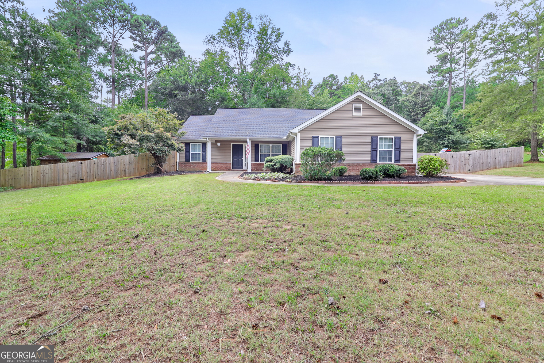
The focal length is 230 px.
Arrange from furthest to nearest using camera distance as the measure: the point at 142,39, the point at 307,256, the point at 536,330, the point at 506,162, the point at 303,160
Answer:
1. the point at 142,39
2. the point at 506,162
3. the point at 303,160
4. the point at 307,256
5. the point at 536,330

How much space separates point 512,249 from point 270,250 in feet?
11.6

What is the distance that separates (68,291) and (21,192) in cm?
1182

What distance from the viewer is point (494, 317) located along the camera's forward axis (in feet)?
6.58

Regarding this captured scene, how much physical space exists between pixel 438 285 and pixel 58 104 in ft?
79.0

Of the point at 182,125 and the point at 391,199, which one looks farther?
the point at 182,125

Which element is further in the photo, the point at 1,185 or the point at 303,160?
the point at 1,185

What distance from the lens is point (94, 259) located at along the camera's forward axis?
3193 mm

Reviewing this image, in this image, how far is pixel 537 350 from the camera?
1683 mm

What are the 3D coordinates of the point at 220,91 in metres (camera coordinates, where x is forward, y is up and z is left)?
(28.66, 11.11, 6.39)

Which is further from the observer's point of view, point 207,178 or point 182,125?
point 182,125

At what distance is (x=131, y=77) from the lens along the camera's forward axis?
27.8m

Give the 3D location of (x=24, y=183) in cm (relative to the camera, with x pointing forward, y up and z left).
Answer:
(1342, -12, 1430)

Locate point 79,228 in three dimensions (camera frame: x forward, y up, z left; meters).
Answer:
(4.36, -0.88, 3.61)

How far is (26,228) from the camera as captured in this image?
14.5 ft

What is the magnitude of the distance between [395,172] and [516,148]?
1366cm

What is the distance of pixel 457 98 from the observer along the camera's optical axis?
3519cm

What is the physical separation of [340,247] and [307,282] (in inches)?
42.7

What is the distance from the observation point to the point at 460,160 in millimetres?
17422

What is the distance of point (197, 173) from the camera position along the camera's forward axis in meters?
15.8

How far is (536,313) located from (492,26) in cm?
3008

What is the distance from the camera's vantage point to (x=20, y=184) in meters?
13.4

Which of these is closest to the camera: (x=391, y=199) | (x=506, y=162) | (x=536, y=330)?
(x=536, y=330)
